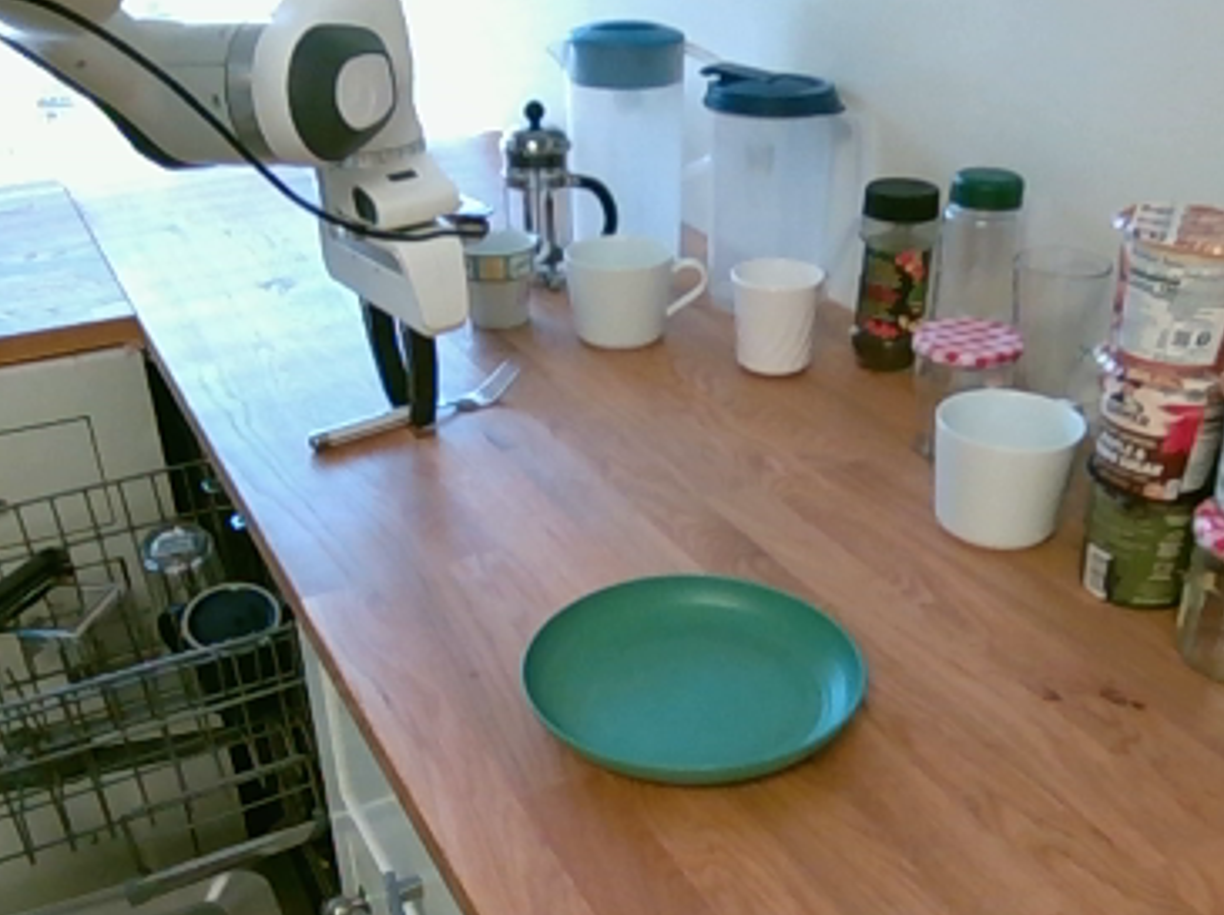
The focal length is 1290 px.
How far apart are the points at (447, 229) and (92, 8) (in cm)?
31.4
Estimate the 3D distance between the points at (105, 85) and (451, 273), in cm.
24.9
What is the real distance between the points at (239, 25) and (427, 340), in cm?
25.5
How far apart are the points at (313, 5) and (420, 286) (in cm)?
19.2
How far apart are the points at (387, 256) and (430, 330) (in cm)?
7.1
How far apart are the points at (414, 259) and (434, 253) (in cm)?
1.6
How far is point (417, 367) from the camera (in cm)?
101.3
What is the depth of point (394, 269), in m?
0.96
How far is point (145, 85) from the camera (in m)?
0.84
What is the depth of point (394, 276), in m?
0.96
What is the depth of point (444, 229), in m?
0.94
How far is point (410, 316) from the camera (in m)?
0.96
